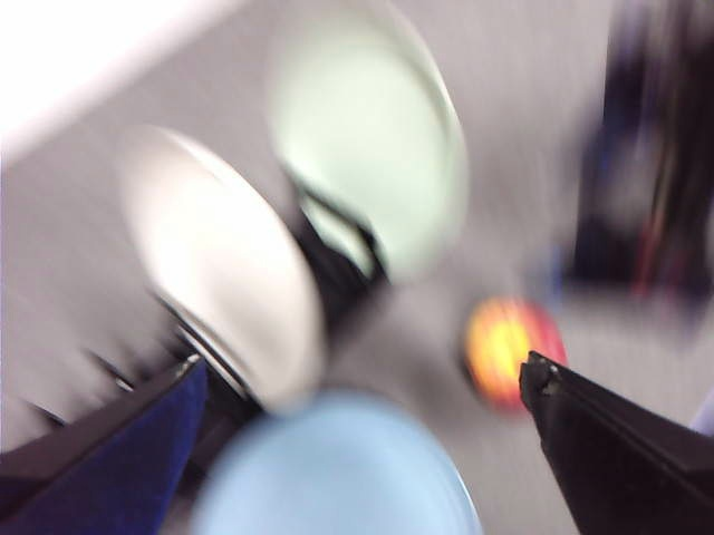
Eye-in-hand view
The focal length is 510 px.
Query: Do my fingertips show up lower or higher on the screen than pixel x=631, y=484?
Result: The fingertips are higher in the photo.
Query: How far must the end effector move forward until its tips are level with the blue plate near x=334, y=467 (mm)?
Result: The blue plate near x=334, y=467: 205 millimetres.
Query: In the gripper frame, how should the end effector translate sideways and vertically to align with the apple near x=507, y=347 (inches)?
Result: Shift 4.0 inches right and 4.3 inches down.
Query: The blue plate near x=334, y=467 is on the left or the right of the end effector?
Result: Left, that's it.
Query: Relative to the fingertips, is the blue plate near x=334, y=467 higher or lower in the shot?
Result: In the shot, the blue plate near x=334, y=467 appears lower than the fingertips.
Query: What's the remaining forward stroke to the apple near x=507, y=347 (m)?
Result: 0.209 metres or so.
